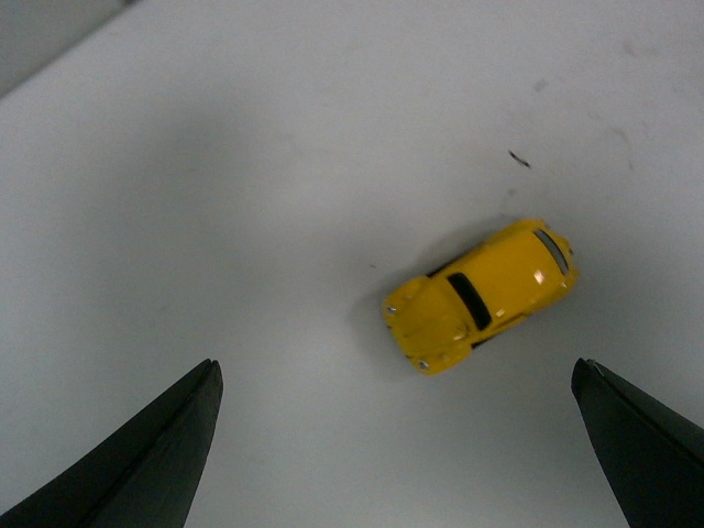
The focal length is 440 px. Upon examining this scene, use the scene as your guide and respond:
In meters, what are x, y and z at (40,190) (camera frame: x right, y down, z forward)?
(-0.172, -0.044, 0.240)

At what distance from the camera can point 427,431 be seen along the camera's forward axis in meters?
0.215

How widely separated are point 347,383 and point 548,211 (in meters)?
0.141

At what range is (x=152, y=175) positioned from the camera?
242 millimetres

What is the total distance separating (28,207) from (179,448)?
0.225 meters

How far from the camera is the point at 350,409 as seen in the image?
21.8cm

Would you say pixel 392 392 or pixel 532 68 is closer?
pixel 392 392

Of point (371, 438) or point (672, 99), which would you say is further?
point (672, 99)

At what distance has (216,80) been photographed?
255 mm

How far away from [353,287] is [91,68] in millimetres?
202

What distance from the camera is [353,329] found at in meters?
0.225

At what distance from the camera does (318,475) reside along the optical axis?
0.212 m

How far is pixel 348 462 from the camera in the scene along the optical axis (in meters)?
0.213

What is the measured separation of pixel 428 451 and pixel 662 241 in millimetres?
166

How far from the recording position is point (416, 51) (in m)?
0.260

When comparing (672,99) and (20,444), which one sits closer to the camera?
(20,444)

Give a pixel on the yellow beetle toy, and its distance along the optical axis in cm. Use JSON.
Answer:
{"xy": [481, 296], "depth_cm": 19.7}

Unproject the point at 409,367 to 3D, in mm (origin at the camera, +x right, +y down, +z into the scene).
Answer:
(29, 49, 220)
